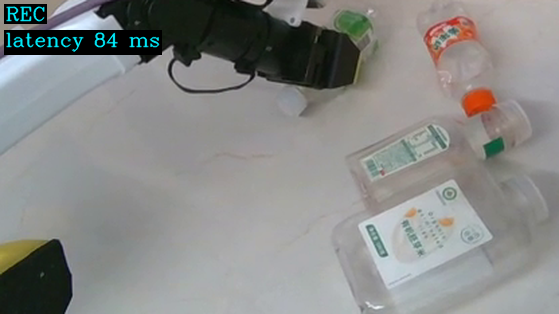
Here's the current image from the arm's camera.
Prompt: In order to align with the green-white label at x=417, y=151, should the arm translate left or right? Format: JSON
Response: {"result": "right"}

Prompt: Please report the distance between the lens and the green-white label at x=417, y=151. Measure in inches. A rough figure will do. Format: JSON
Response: {"result_in": 18}

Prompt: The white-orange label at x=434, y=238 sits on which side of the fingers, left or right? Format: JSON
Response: {"result": "right"}

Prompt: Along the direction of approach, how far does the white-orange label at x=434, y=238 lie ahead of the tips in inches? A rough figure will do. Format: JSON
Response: {"result_in": 9}

